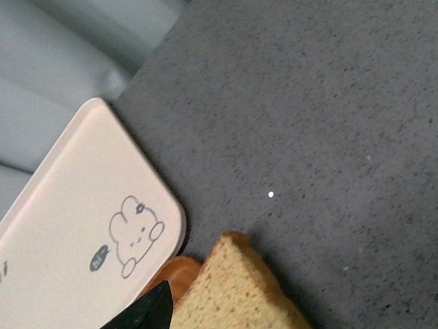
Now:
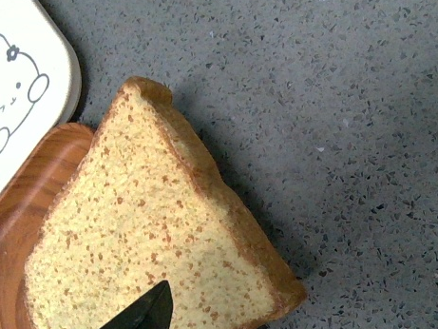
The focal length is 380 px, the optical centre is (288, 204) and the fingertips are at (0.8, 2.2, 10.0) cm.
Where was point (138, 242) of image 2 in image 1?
out of view
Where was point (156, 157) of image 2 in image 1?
[241, 280]
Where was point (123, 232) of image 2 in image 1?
out of view
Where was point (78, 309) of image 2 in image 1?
out of view
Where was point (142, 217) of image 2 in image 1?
[233, 319]
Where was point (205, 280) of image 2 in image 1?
out of view
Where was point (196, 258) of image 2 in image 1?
out of view
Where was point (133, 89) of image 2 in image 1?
[227, 238]
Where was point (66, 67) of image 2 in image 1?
[176, 217]
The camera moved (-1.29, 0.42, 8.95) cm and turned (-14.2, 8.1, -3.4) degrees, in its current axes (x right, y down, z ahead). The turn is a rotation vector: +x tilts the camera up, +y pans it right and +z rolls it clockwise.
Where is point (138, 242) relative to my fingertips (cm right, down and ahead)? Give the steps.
In image 1: out of view, so can't triangulate
Depth ≈ 15.6 cm
Right of the camera = (x - centre x) × depth / focal length = (138 - 288) × 15.6 / 380 = -6.2 cm
Down from the camera = (y - centre y) × depth / focal length = (242 - 204) × 15.6 / 380 = 1.6 cm
From the fingertips = (right, down, depth) - fingertips = (-6.2, 1.6, 15.6) - (0.8, 2.2, 10.0) = (-7.0, -0.6, 5.6) cm
Would the fingertips close on that exact spot? no
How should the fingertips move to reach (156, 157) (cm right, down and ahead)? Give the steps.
In image 1: (241, 280)
Lens distortion: small
Corrected for the turn = (241, 280) rotated by (14.2, -8.1, 3.4) degrees = (185, 181)
Parallax in x = 185 - 156 = 29 px
Pixels from centre = 185 - 288 = -103 px
Depth = (focal length × move right - pixels from centre × move ahead) / parallax = (380 × (-1.29) - (-103) × 8.95) / 29 = (-490.2 - (-921.85)) / 29 = 431.65 / 29 = 14.9 cm
Right of the camera = (x - centre x) × depth / focal length = (156 - 288) × 14.9 / 380 = -5.2 cm
Down from the camera = (y - centre y) × depth / focal length = (157 - 204) × 14.9 / 380 = -1.8 cm
From the fingertips = (right, down, depth) - fingertips = (-5.2, -1.8, 14.9) - (0.8, 2.2, 10.0) = (-6.0, -4.0, 4.9) cm
Would the fingertips close on that exact spot? no
